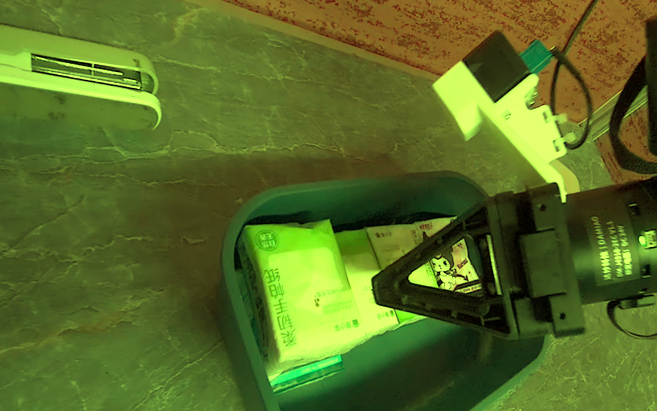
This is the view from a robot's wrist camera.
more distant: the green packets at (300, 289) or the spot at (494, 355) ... spot at (494, 355)
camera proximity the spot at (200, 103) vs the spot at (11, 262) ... spot at (11, 262)
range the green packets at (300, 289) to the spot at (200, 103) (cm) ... 17.8
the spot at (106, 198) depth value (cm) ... 28.4
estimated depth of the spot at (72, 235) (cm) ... 26.5
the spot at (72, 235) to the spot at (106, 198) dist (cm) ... 2.8
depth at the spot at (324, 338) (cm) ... 22.7
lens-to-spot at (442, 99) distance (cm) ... 22.0
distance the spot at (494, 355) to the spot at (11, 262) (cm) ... 32.1
